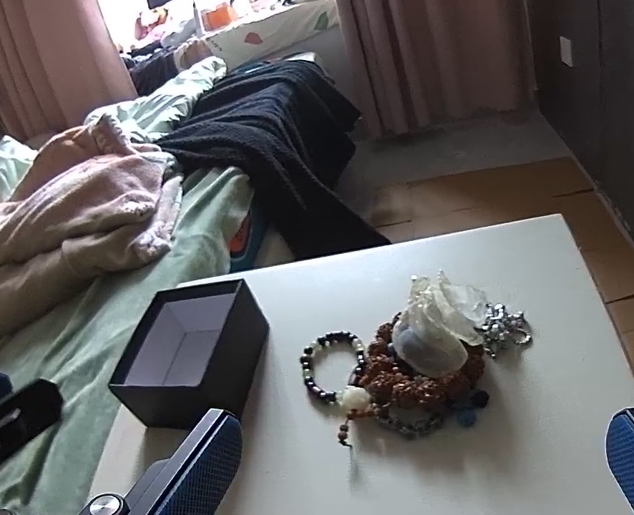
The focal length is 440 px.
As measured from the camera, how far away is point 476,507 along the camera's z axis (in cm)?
20.6

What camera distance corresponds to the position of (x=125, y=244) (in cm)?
59.8

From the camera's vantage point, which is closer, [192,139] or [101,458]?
[101,458]

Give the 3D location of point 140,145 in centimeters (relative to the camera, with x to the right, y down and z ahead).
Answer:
(-34.6, -21.2, 78.2)

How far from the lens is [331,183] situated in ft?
4.184

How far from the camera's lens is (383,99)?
1.563 m

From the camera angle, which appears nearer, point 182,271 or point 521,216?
point 182,271

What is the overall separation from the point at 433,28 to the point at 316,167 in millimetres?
713

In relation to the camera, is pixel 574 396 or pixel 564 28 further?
pixel 564 28

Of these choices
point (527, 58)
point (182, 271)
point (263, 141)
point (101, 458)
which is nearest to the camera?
point (101, 458)

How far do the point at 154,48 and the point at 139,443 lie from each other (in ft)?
7.386

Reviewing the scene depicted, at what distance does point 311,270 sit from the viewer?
0.443 m

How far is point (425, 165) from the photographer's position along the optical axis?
4.795 feet

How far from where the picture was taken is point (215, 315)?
1.315ft

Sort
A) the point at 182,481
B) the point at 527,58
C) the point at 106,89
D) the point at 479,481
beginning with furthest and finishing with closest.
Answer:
the point at 106,89 → the point at 527,58 → the point at 479,481 → the point at 182,481

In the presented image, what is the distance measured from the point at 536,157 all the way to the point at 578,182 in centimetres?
21.9

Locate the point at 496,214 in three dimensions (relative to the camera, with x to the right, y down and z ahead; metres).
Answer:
(0.481, -0.122, 1.119)

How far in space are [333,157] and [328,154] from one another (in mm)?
24

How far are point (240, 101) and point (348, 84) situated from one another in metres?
0.630

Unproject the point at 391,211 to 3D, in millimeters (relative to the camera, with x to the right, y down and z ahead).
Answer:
(220, -139, 1311)

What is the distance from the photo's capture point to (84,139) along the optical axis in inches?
30.70

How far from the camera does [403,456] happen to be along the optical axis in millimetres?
252

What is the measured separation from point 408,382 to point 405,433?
0.035m
